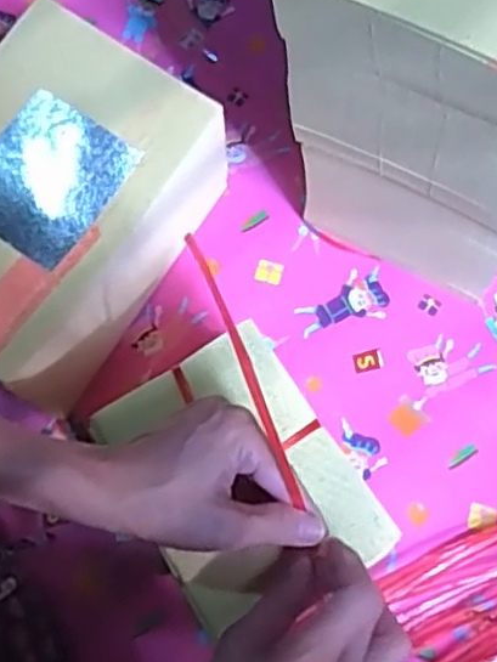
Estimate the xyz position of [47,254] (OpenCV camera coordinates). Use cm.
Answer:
(-12.9, -5.1, 51.5)

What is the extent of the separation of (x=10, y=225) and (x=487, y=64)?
12.87 inches

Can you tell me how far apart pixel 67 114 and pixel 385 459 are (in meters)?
0.34

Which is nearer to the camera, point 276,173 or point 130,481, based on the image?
point 130,481

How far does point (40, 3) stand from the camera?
545 millimetres

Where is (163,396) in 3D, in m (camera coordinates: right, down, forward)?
(-0.052, 0.039, 0.497)

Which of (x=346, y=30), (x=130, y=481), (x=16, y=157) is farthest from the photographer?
(x=16, y=157)

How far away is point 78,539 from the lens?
59.9 cm

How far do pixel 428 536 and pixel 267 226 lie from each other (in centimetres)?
27.0

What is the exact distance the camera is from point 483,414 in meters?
0.60

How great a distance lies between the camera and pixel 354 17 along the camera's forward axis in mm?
346

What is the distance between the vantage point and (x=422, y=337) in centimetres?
62.0

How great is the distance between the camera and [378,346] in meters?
0.62

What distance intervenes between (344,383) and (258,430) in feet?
0.70

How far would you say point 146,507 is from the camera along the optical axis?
0.40m

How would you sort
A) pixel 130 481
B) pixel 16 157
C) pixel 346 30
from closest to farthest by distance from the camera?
pixel 346 30
pixel 130 481
pixel 16 157

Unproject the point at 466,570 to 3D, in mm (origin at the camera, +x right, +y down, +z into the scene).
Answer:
(158, 170, 577)

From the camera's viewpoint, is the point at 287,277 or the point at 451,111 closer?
the point at 451,111

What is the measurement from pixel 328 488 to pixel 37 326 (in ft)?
0.67

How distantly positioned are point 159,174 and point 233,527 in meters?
0.24

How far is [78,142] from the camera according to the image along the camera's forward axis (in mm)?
527

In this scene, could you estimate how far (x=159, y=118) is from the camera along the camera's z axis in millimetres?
527

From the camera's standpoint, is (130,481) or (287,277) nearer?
(130,481)
